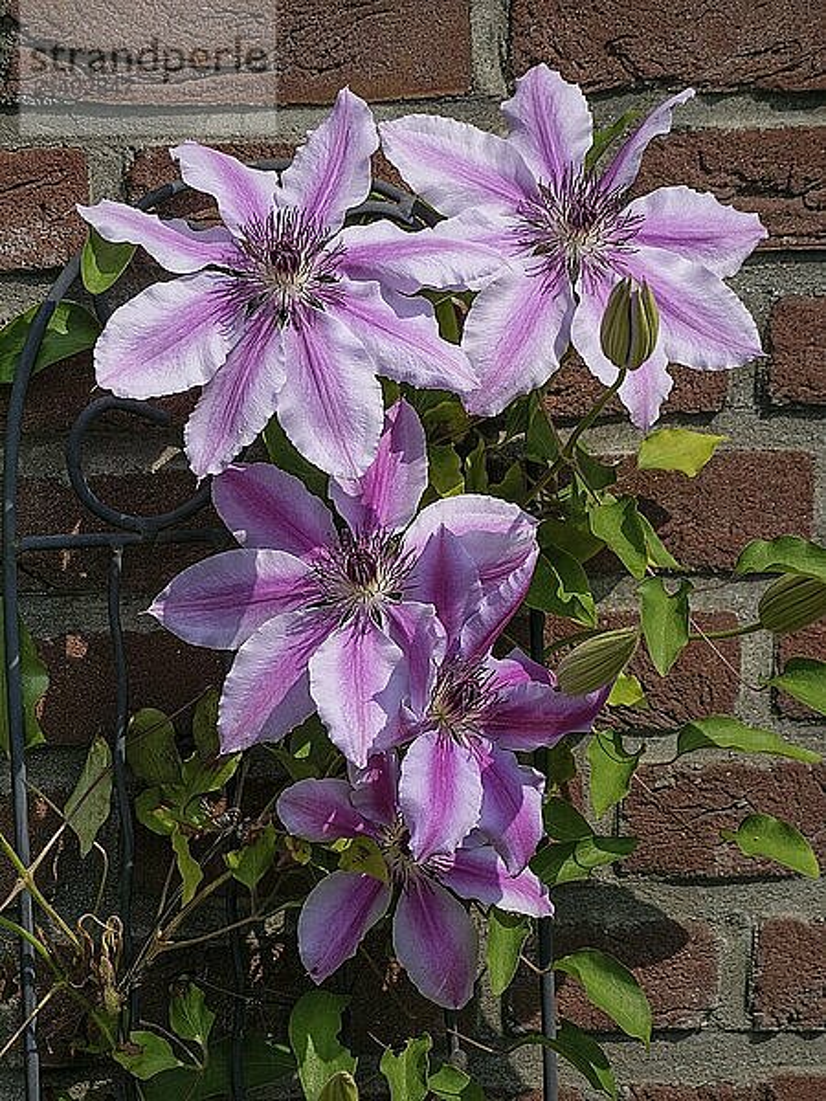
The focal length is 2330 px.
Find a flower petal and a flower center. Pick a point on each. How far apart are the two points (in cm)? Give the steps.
Flower petal: at (331, 395), depth ≈ 97.0 cm
Flower center: at (577, 226), depth ≈ 102.3 cm
Difference across the image ≈ 13.1 cm
Depth difference = 102.3 − 97.0 = 5.3 cm
Total distance = √(difference across the image² + depth difference²) = √(13.1² + 5.3²) = 14.1 cm
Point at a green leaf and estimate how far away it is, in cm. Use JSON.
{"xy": [738, 740], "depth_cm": 107.5}
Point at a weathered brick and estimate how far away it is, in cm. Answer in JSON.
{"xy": [725, 503], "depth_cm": 115.3}
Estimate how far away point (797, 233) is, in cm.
113.9
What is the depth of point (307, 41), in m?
1.129
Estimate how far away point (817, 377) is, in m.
1.143
